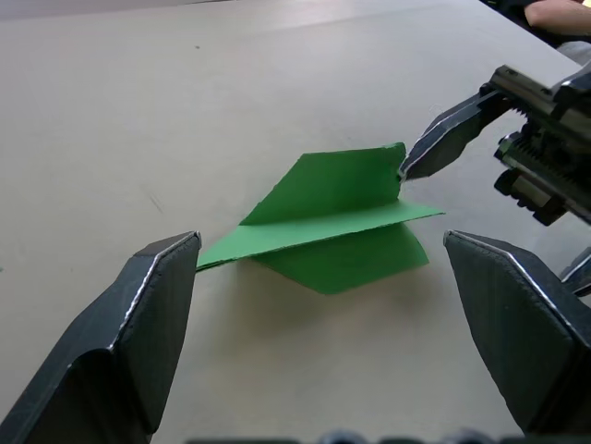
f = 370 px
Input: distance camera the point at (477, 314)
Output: roughly 8.6 cm
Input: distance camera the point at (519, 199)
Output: roughly 21.1 cm
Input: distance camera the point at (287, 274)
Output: roughly 18.5 cm
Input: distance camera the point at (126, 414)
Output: roughly 6.4 cm
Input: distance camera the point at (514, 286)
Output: roughly 7.1 cm
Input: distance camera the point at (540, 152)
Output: roughly 19.4 cm
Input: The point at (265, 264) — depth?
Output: roughly 18.5 cm
